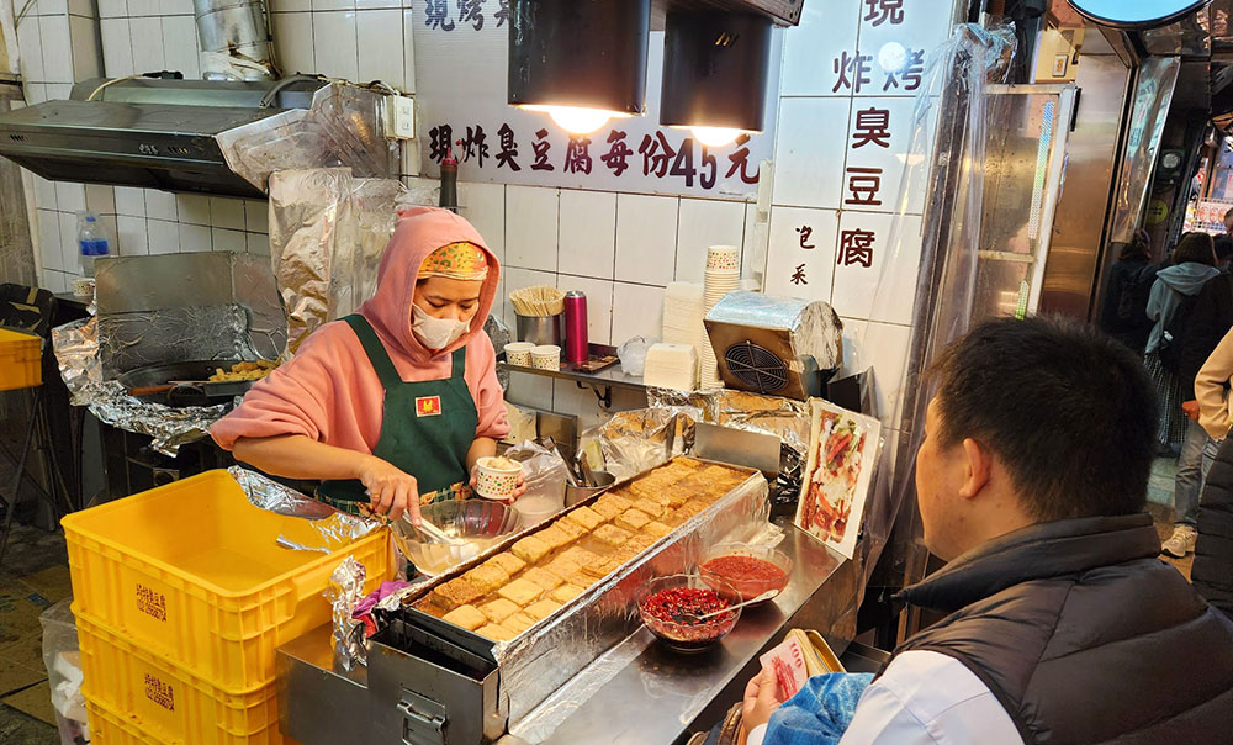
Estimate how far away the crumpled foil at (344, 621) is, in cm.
154.3
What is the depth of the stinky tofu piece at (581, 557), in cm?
180.8
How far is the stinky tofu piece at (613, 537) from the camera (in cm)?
192.0
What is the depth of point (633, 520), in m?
2.016
